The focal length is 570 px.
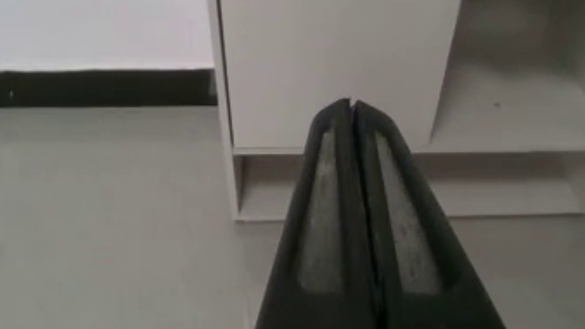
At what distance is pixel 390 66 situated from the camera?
0.532 m

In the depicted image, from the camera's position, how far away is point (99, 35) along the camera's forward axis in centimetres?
77.1

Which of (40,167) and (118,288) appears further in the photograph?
(40,167)

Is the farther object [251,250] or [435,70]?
[251,250]

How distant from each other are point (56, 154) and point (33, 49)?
0.494 ft

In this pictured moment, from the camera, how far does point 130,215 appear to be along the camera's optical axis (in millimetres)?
706

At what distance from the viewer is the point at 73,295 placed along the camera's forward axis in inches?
24.71

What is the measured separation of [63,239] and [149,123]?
213 millimetres

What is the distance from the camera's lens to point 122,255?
0.665m

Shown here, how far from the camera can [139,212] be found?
0.708m

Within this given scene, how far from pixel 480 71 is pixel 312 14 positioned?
1.038 ft

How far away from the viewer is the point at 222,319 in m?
0.610

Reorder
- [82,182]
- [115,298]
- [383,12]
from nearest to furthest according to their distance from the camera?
[383,12] < [115,298] < [82,182]

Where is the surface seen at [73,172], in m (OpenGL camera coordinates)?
(-0.288, -0.010, -0.753)

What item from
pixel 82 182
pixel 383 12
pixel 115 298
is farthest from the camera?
pixel 82 182

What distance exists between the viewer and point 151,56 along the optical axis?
2.609 ft

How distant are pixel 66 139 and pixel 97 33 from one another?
153 mm

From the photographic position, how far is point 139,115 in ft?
2.737

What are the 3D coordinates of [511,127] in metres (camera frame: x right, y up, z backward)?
(0.252, 0.043, -0.648)

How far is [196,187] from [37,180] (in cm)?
20.8

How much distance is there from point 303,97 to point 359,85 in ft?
0.180

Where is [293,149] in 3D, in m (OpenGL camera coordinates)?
(0.000, 0.016, -0.598)

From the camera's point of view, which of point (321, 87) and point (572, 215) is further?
point (572, 215)
